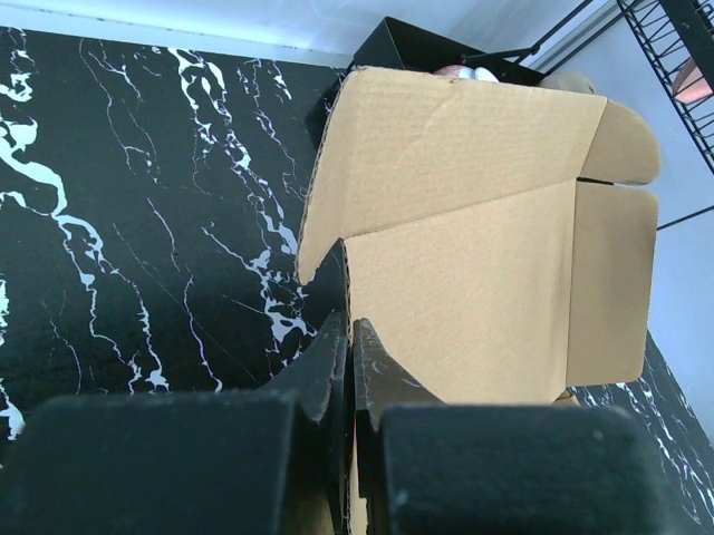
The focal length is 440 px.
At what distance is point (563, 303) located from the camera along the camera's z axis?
0.324m

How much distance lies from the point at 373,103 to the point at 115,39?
278 mm

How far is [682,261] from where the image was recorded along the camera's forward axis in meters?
0.680

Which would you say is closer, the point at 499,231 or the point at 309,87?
the point at 499,231

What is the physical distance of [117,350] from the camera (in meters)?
0.241

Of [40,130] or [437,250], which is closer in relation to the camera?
[437,250]

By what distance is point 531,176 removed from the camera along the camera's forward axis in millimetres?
251

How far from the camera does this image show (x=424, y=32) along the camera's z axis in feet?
1.459

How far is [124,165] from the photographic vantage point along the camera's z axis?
0.284 meters

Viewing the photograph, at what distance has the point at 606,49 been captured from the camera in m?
0.702

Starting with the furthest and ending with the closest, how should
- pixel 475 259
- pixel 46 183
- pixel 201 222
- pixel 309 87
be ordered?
pixel 309 87 > pixel 201 222 > pixel 46 183 > pixel 475 259

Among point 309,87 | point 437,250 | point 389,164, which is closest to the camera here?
point 389,164

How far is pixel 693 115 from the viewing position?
0.527 metres

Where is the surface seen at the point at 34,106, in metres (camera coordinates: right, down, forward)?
(-0.200, -0.102, 0.264)

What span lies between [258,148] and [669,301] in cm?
69.9

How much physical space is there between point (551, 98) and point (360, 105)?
0.445 feet

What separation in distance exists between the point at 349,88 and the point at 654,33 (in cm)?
52.1

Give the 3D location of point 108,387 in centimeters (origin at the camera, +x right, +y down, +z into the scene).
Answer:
(-13.5, 6.2, 23.2)

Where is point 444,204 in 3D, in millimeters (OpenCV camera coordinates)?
(39, -31, 198)

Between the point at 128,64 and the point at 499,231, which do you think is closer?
the point at 499,231

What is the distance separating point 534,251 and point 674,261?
0.569 meters

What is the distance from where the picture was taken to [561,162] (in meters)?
0.272

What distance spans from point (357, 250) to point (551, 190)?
0.175m
